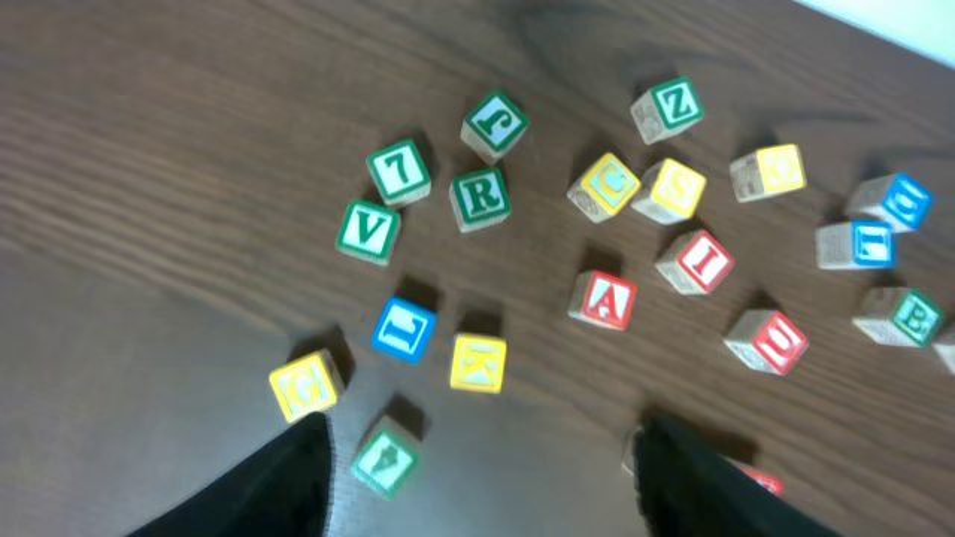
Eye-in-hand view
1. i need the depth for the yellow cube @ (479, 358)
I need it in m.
0.282
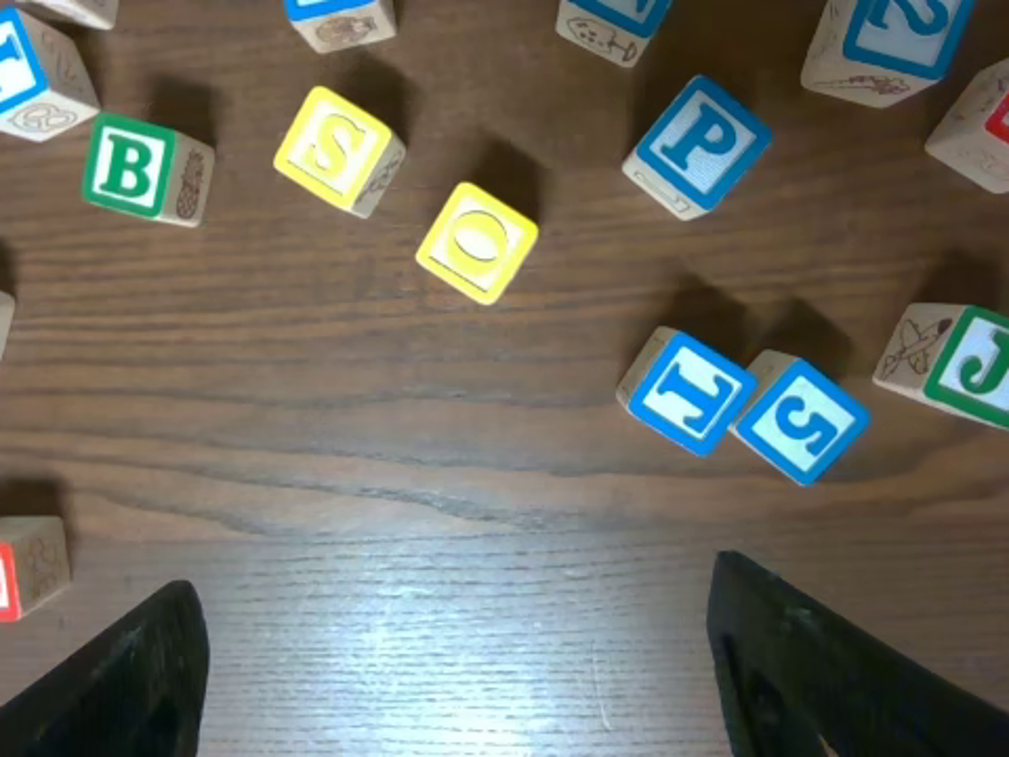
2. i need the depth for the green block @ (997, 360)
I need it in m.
0.200
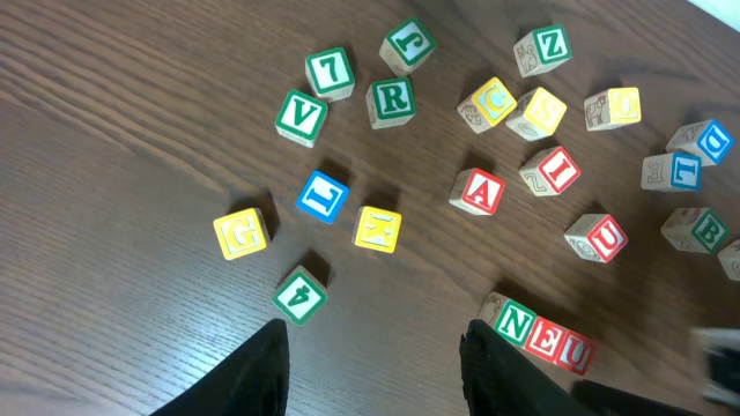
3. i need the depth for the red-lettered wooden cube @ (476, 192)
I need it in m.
0.293
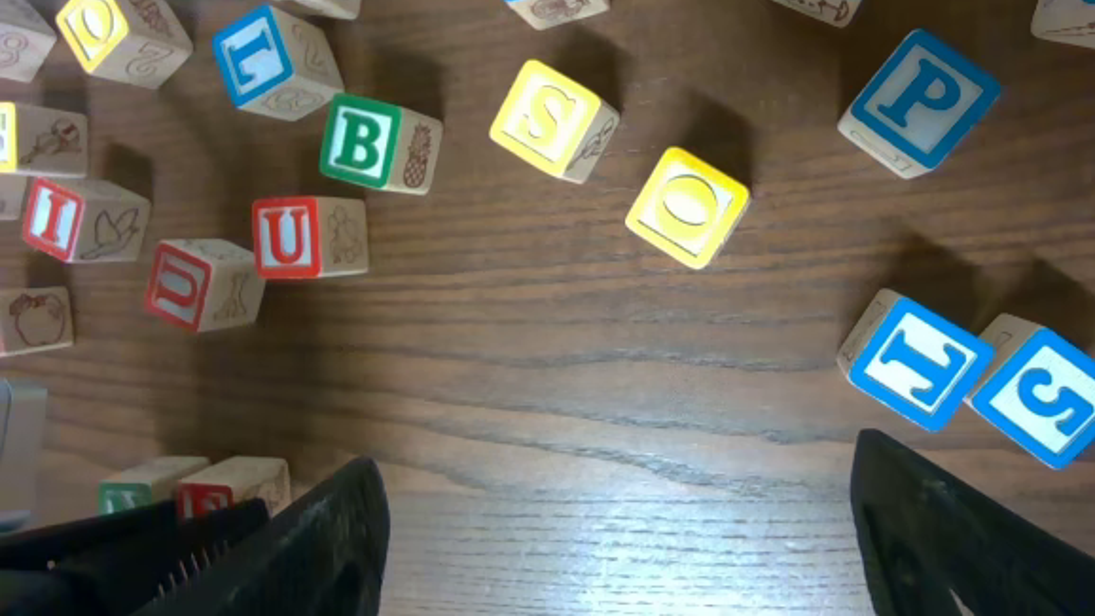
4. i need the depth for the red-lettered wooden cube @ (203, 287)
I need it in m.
0.242
